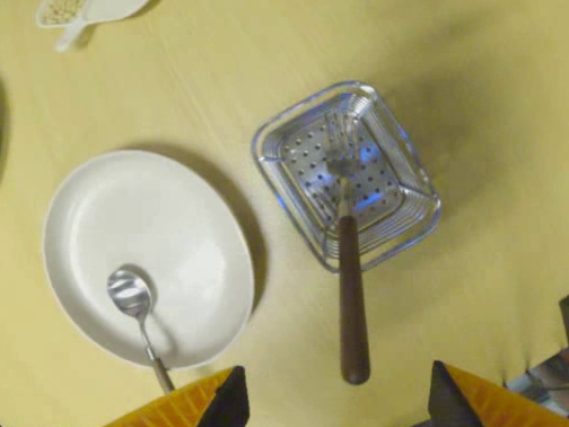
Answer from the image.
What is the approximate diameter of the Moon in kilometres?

About 3,475 kilometres

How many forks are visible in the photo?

One fork.

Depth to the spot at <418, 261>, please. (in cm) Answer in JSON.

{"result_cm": 28.7}

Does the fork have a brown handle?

Yes, it does.

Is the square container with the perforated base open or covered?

The square container is open at the top.

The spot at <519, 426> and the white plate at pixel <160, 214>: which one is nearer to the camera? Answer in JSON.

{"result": "spot at <519, 426>"}

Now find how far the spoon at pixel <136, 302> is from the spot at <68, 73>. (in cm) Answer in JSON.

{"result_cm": 26.4}

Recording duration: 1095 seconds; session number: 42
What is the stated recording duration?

1095 seconds

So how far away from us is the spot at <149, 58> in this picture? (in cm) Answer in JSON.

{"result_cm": 29.4}

